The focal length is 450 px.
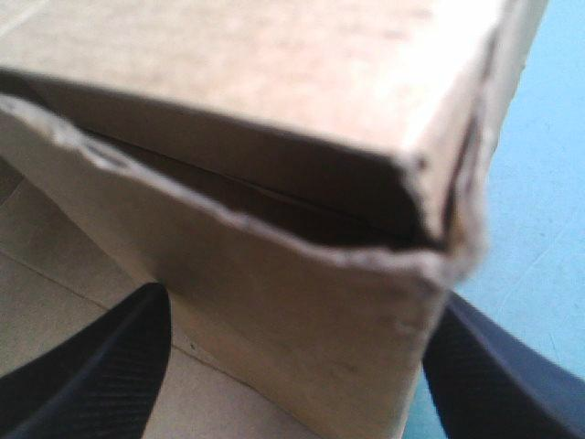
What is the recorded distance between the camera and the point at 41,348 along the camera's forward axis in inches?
9.67

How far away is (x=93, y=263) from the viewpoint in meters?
0.27

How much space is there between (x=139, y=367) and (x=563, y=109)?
0.27 m

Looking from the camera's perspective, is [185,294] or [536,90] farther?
[536,90]

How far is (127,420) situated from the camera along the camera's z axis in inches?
3.77

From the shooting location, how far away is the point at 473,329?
95 millimetres

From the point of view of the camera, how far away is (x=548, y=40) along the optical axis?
296 millimetres

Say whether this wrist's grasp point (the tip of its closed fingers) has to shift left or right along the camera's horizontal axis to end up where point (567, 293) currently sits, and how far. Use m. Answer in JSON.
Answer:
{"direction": "right", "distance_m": 0.131}

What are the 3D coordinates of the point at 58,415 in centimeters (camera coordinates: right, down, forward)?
(-3.4, 3.2, 6.7)

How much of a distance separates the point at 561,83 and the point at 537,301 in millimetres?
142

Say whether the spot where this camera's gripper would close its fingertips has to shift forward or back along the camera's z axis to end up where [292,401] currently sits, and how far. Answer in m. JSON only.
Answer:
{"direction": "forward", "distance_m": 0.051}

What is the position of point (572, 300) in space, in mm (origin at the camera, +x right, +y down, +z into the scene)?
(134, 49, 218)

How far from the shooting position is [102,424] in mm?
83

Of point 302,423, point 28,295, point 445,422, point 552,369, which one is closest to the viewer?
point 552,369

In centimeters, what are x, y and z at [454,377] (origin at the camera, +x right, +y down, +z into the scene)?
(3.6, 4.0, 10.1)

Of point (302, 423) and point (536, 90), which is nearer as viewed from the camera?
point (302, 423)

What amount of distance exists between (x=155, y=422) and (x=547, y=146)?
0.835 ft

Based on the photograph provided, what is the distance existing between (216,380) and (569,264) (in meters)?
0.18

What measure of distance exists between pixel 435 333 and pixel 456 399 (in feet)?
0.05

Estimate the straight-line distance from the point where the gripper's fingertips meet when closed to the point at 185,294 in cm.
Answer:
3.2

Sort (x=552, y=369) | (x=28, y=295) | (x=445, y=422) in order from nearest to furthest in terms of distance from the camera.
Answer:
(x=552, y=369), (x=445, y=422), (x=28, y=295)

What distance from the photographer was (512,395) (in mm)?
77

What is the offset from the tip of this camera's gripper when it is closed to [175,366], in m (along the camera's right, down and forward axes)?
(-0.060, 0.053, 0.107)

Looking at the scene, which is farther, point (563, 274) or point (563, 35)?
point (563, 35)

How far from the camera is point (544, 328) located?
0.21 metres

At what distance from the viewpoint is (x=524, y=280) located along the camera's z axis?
8.86 inches
